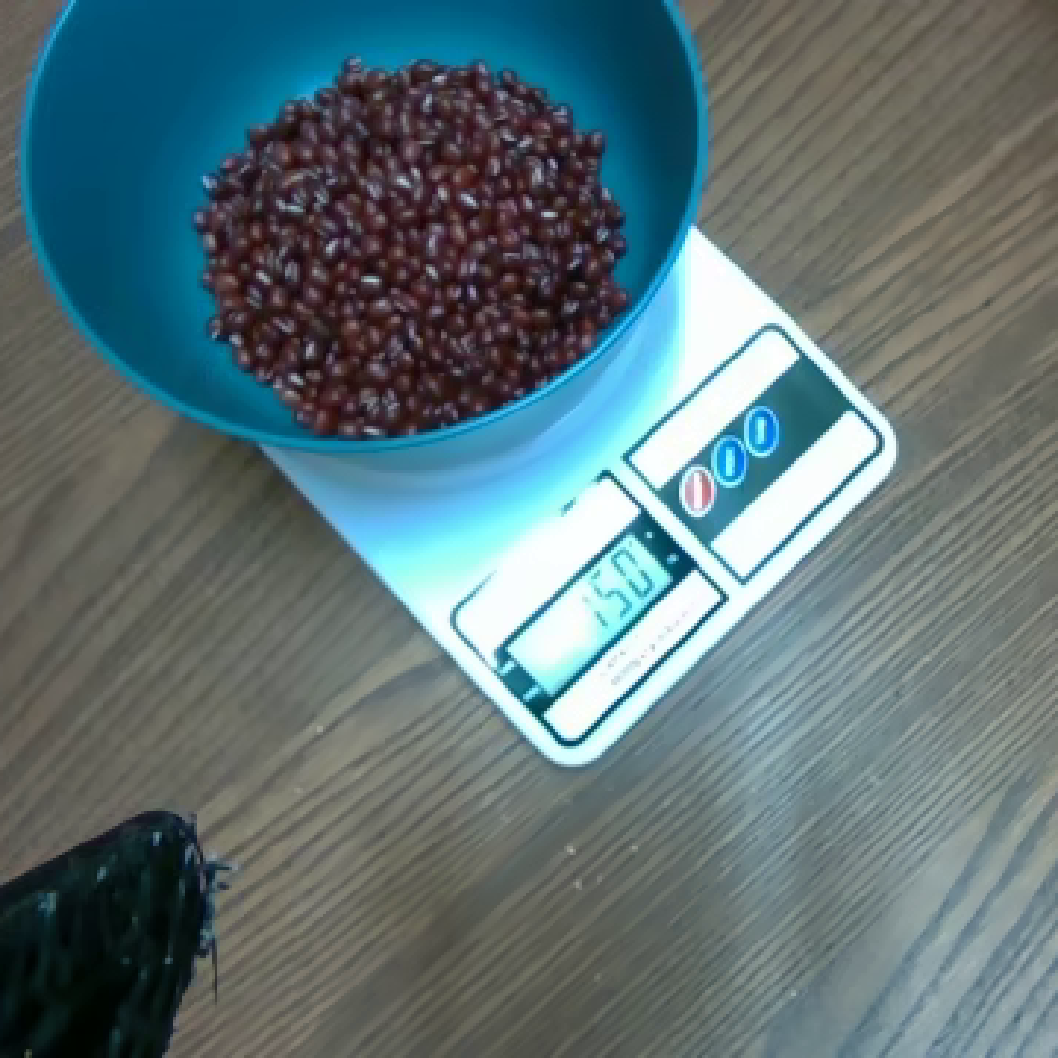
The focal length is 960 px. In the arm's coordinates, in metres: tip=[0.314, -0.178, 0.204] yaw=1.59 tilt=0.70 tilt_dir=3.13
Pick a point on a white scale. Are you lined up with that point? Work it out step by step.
White scale: pixel (580, 556)
Going straight down, the gripper lands at: (650, 799)
Gap right in the image ≈ -0.023 m
Gap up in the image ≈ 0.072 m
Image right, in the arm's axes = (cos(yaw), sin(yaw)) = (cos(1.59), sin(1.59)) = (-0.019, 1.000)
Image up, in the arm's axes = (-sin(yaw), cos(yaw)) = (-1.000, -0.019)
Move = gap right * image right + gap up * image up = -0.023 * (-0.019, 1.000) + 0.072 * (-1.000, -0.019) = (-0.072, -0.024) m
Goal = tip + move = (0.314, -0.178) + (-0.072, -0.024) = (0.242, -0.202) m
Distance to move = sqrt((-0.072)^2 + (-0.024)^2) = 0.076 m
Lined up (within 0.02 m)? 0.076 >= 0.02, so no
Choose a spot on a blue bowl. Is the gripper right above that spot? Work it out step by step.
Blue bowl: pixel (168, 72)
Going straight down, the gripper lands at: (650, 799)
Gap right in the image ≈ -0.138 m
Gap up in the image ≈ 0.198 m
Image right, in the arm's axes = (cos(yaw), sin(yaw)) = (cos(1.59), sin(1.59)) = (-0.019, 1.000)
Image up, in the arm's axes = (-sin(yaw), cos(yaw)) = (-1.000, -0.019)
Move = gap right * image right + gap up * image up = -0.138 * (-0.019, 1.000) + 0.198 * (-1.000, -0.019) = (-0.195, -0.142) m
Goal = tip + move = (0.314, -0.178) + (-0.195, -0.142) = (0.119, -0.320) m
Distance to move = sqrt((-0.195)^2 + (-0.142)^2) = 0.241 m
Lined up (within 0.02 m)? 0.241 >= 0.02, so no
